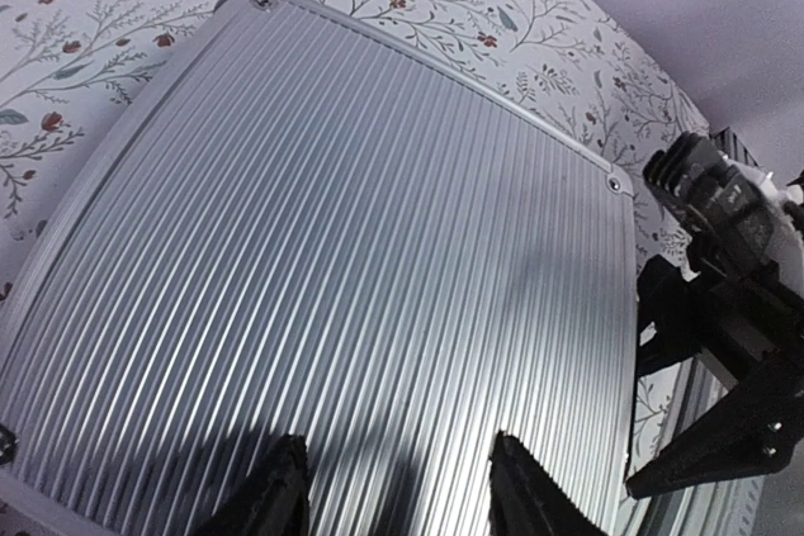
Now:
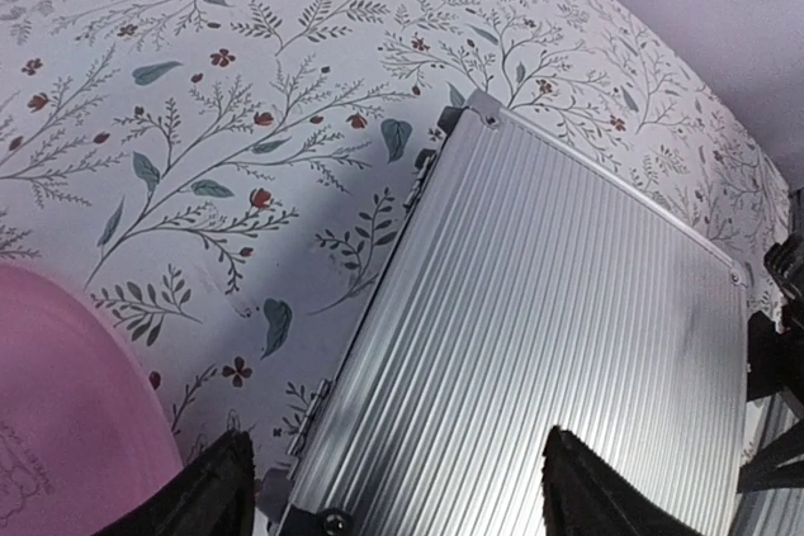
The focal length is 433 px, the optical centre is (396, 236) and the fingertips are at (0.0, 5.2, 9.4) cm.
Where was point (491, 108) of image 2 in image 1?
out of view
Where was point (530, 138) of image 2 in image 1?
[315, 18]
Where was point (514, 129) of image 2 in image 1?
[292, 9]
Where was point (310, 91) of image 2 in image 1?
[123, 17]
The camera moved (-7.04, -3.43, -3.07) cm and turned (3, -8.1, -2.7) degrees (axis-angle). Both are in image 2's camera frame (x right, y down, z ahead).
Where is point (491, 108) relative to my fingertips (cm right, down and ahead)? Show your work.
Match in image 1: out of view, so can't triangulate
Estimated depth ≈ 19.5 cm
Right of the camera ≈ 4.5 cm
Down from the camera ≈ -6.1 cm
Offset = (right, down, depth) − fingertips = (4.5, -6.1, 19.5) − (0.0, 5.2, 9.4) = (4.5, -11.3, 10.1) cm
Between the fingers? no
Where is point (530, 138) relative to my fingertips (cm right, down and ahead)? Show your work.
Match in image 1: (315, 18)
Lens distortion: too large to triangulate
Estimated depth ≈ 19.5 cm
Right of the camera ≈ 6.3 cm
Down from the camera ≈ -4.6 cm
Offset = (right, down, depth) − fingertips = (6.3, -4.6, 19.5) − (0.0, 5.2, 9.4) = (6.3, -9.8, 10.1) cm
Between the fingers? no
